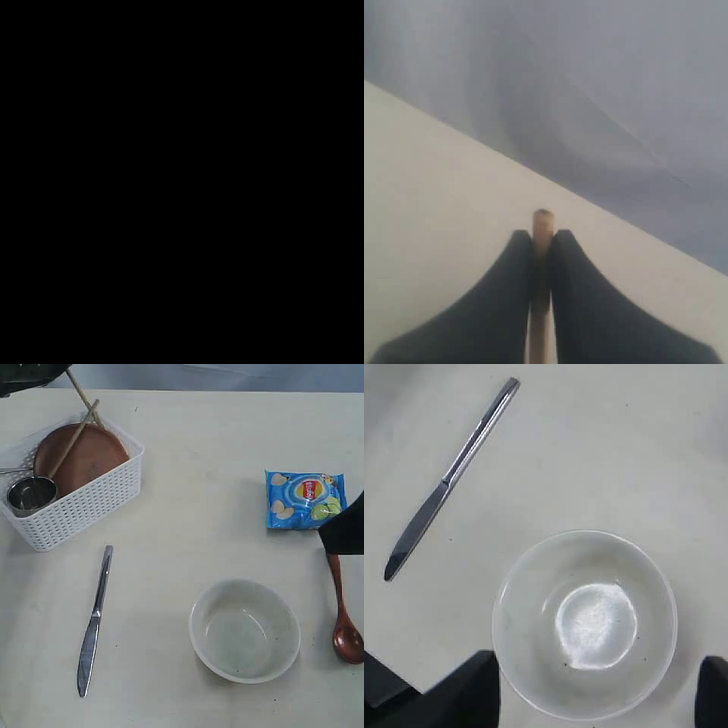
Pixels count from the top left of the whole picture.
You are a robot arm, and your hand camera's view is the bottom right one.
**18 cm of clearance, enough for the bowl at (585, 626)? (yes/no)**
Yes

